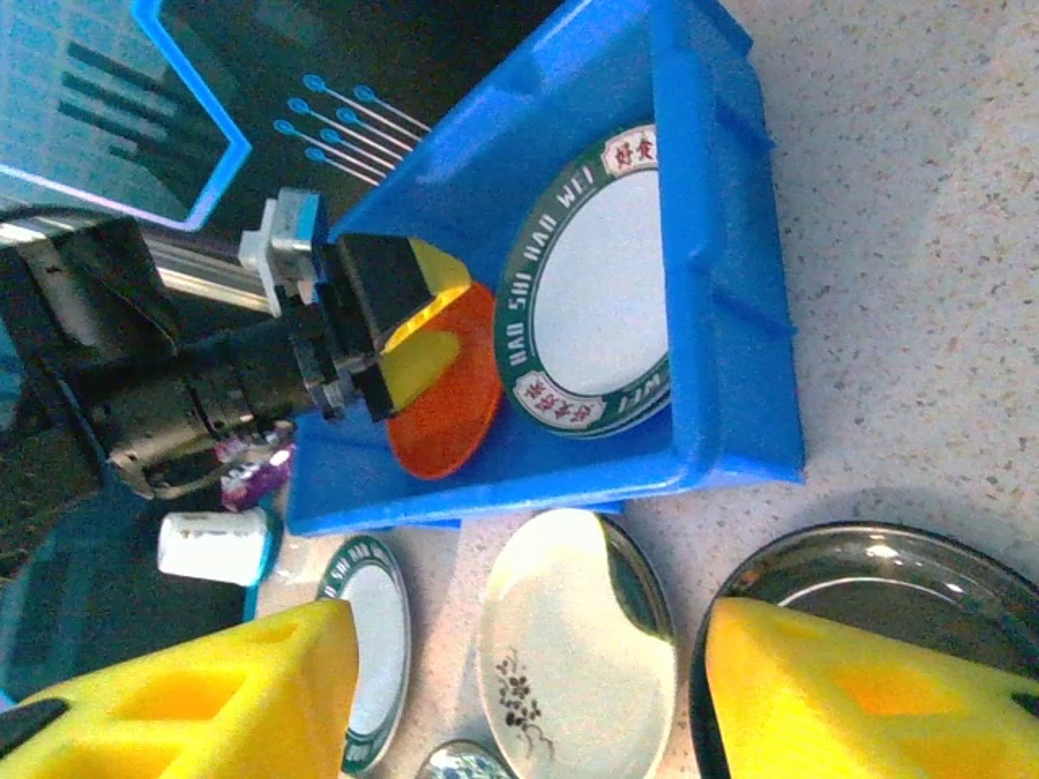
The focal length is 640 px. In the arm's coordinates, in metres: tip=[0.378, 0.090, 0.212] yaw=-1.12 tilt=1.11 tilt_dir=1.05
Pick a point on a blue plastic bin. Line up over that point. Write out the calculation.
Blue plastic bin: at (611, 65)
Going straight down, the gripper lands at: (967, 633)
Error right in the image ≈ -0.081 m
Error up in the image ≈ 0.279 m
Image right, in the arm's axes = (cos(yaw), sin(yaw)) = (cos(-1.12), sin(-1.12)) = (0.436, -0.900)
Image up, in the arm's axes = (-sin(yaw), cos(yaw)) = (0.900, 0.436)
Move = error right · image right + error up · image up = -0.081 · (0.436, -0.900) + 0.279 · (0.900, 0.436) = (0.216, 0.195) m
Target = tip + move = (0.378, 0.090) + (0.216, 0.195) = (0.594, 0.285) m
Distance to move = √(0.216² + 0.195²) = 0.291 m
Lined up to begin with (within 0.02 m)? 0.291 ≥ 0.02, so no
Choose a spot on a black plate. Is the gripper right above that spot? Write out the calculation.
Black plate: at (911, 585)
Going straight down, the gripper lands at: (967, 633)
Error right in the image ≈ -0.013 m
Error up in the image ≈ 0.016 m
Image right, in the arm's axes = (cos(yaw), sin(yaw)) = (cos(-1.12), sin(-1.12)) = (0.436, -0.900)
Image up, in the arm's axes = (-sin(yaw), cos(yaw)) = (0.900, 0.436)
Move = error right · image right + error up · image up = -0.013 · (0.436, -0.900) + 0.016 · (0.900, 0.436) = (0.009, 0.019) m
Target = tip + move = (0.378, 0.090) + (0.009, 0.019) = (0.387, 0.109) m
Distance to move = √(0.009² + 0.019²) = 0.021 m
Lined up (within 0.02 m)? 0.021 ≥ 0.02, so no
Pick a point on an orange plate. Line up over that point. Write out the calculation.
Orange plate: at (442, 429)
Going straight down, the gripper lands at: (967, 633)
Error right in the image ≈ -0.308 m
Error up in the image ≈ 0.149 m
Image right, in the arm's axes = (cos(yaw), sin(yaw)) = (cos(-1.12), sin(-1.12)) = (0.436, -0.900)
Image up, in the arm's axes = (-sin(yaw), cos(yaw)) = (0.900, 0.436)
Move = error right · image right + error up · image up = -0.308 · (0.436, -0.900) + 0.149 · (0.900, 0.436) = (0.000, 0.342) m
Target = tip + move = (0.378, 0.090) + (0.000, 0.342) = (0.378, 0.432) m
Distance to move = √(0.000² + 0.342²) = 0.342 m
Lined up to begin with (within 0.02 m)? 0.342 ≥ 0.02, so no
